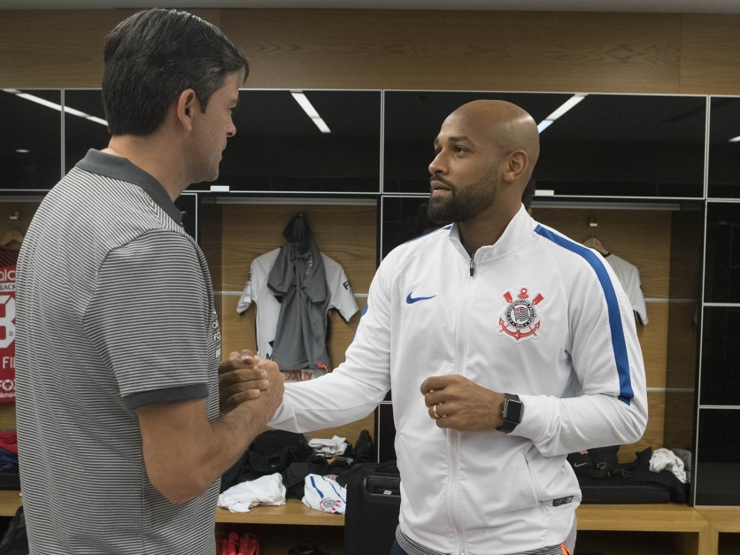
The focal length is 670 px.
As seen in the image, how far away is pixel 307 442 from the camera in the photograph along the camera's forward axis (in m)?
3.79

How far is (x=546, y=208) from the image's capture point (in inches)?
148

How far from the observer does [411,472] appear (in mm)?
1421

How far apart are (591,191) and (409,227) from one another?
931 millimetres

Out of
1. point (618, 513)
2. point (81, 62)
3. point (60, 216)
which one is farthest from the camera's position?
point (81, 62)

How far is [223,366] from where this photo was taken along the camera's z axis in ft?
4.00

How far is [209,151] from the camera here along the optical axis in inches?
39.8

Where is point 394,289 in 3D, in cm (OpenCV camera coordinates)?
(6, 3, 154)

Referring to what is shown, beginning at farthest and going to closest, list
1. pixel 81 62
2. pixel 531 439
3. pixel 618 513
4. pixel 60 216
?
pixel 81 62 > pixel 618 513 > pixel 531 439 > pixel 60 216

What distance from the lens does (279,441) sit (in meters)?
3.69

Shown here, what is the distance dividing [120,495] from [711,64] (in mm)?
3862

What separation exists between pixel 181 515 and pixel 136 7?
3.53 meters

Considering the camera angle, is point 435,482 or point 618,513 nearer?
point 435,482

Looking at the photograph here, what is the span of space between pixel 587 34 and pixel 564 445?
9.85ft

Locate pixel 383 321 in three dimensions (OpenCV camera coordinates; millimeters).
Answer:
(32, 104, 1579)

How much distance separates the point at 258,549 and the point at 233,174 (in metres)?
1.93

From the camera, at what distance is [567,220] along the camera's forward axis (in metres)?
3.82

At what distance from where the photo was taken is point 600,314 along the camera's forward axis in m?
1.35

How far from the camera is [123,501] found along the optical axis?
0.88 metres

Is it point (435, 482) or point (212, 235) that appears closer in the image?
point (435, 482)

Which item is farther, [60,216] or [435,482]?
[435,482]

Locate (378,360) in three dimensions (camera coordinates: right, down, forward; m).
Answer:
(0.02, 0.20, 1.59)

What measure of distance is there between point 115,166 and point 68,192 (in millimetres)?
70
